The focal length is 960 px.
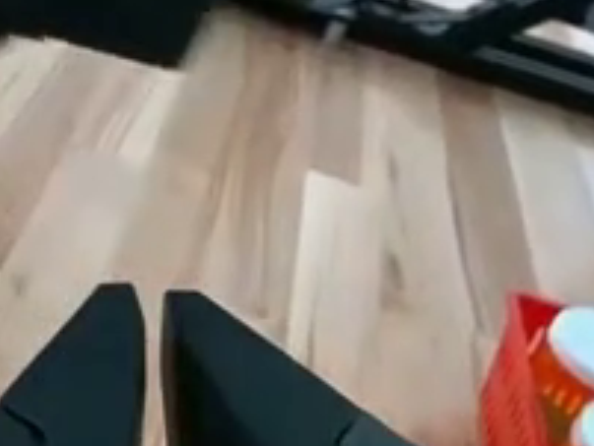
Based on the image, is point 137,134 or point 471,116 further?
point 471,116

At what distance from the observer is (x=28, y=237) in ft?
1.434

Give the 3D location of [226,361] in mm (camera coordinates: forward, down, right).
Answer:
(86, 12, -7)

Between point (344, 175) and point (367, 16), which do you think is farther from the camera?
point (367, 16)

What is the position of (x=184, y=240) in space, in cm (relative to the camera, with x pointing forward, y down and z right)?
(48.0, 0.9, -5.7)

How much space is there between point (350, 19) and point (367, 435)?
67.6 cm

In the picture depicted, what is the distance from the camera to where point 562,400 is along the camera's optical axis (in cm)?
40.6

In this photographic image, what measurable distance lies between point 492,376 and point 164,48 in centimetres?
29.8

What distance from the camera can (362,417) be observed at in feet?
0.251

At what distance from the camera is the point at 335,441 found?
0.240 ft

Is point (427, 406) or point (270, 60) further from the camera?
point (270, 60)

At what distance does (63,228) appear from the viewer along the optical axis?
0.452 metres

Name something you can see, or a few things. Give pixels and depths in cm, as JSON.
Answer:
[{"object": "table", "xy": [305, 225], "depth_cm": 52.8}]

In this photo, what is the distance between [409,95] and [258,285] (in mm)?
273

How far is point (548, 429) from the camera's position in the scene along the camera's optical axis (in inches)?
15.27

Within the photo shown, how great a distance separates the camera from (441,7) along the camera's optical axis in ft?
2.699

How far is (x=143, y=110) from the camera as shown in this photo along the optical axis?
56.2 centimetres

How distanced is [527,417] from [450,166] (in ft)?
0.847
